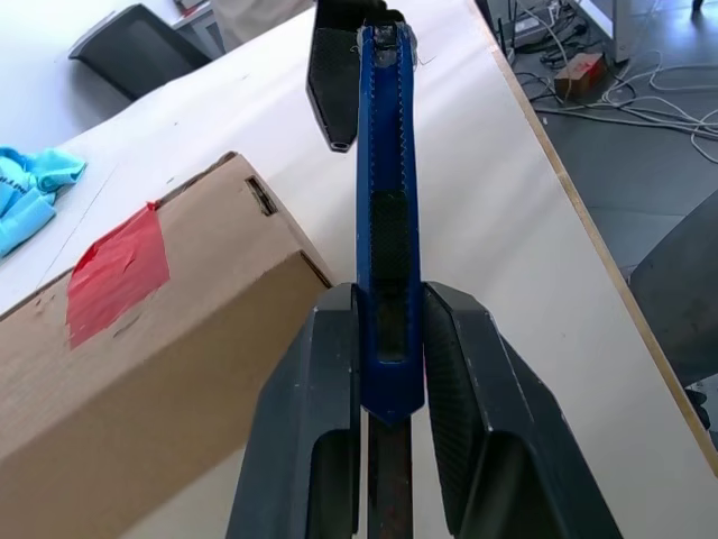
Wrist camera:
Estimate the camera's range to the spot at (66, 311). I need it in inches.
6.4 inches
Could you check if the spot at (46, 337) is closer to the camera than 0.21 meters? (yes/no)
yes
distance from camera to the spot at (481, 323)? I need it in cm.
7.5 centimeters
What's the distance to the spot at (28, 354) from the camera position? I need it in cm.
15.4 centimeters
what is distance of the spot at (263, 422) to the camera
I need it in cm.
6.2 centimeters
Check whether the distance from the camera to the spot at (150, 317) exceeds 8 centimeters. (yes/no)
yes
